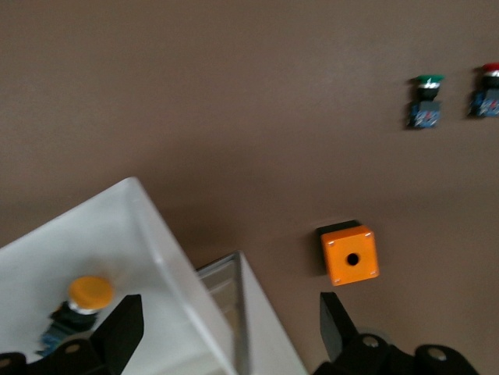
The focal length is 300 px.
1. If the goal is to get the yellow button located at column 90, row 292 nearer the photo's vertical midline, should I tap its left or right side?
Left.
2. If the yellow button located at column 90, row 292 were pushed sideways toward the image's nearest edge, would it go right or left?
Left.
